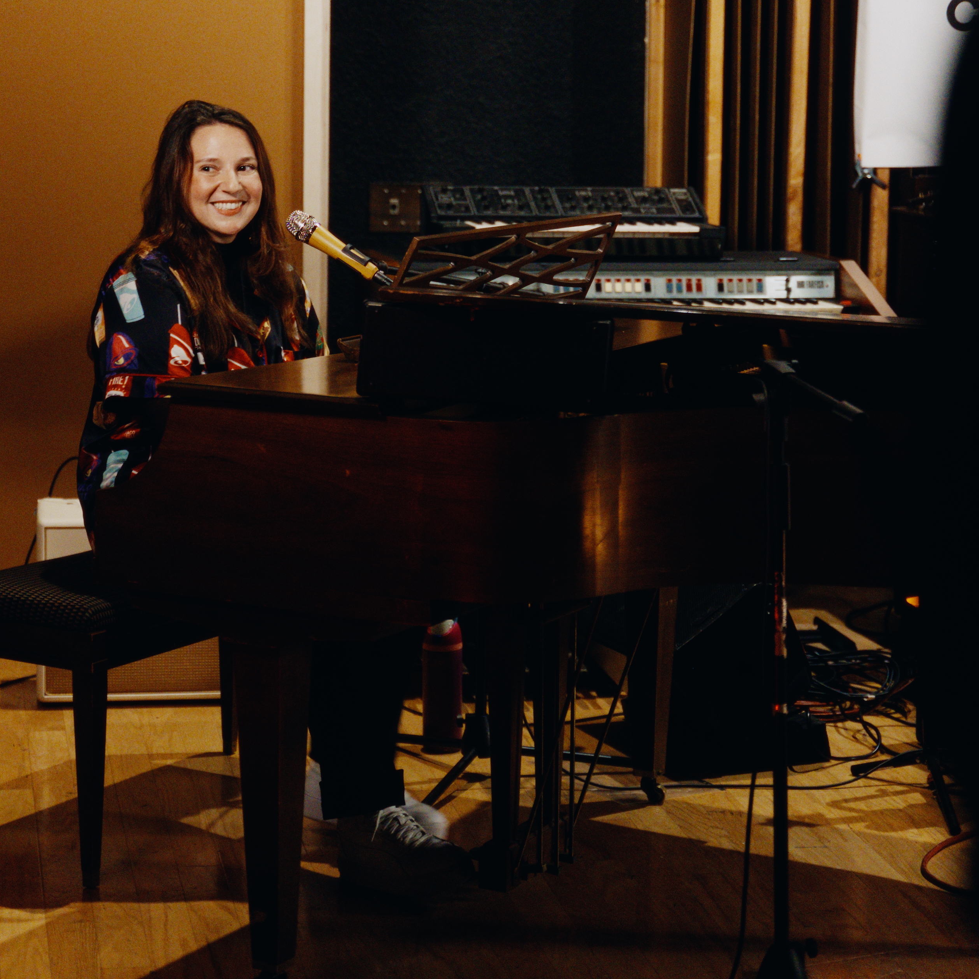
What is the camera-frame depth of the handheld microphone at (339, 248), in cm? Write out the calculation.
Edges: (289, 215), (387, 285)
Physical size across the line of sight ≈ 20.4 cm
Size in pixels = √((387 - 289)² + (285 - 215)²) = 120 px
Focal length ≈ 2710 px
Depth = focal length × physical size / size in pixels = 2710 × 20.4 / 120 = 460.7 cm
